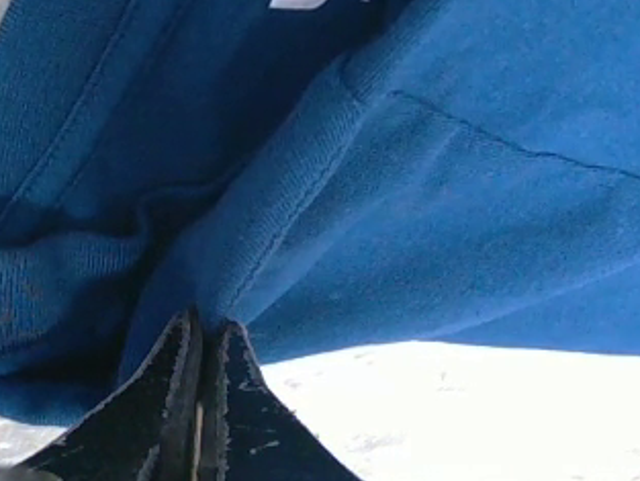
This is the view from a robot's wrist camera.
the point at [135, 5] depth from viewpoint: 5.0 inches
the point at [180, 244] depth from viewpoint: 6.4 inches
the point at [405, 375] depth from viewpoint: 10.1 inches
